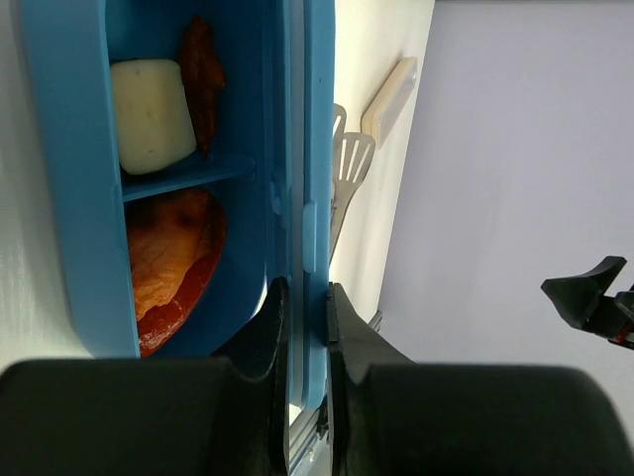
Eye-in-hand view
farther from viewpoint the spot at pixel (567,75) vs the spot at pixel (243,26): the spot at pixel (567,75)
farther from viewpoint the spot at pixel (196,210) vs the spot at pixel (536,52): the spot at pixel (536,52)
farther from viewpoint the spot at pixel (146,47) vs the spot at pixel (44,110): the spot at pixel (146,47)
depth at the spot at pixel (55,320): 6.4 inches
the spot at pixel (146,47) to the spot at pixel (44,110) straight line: 2.1 inches
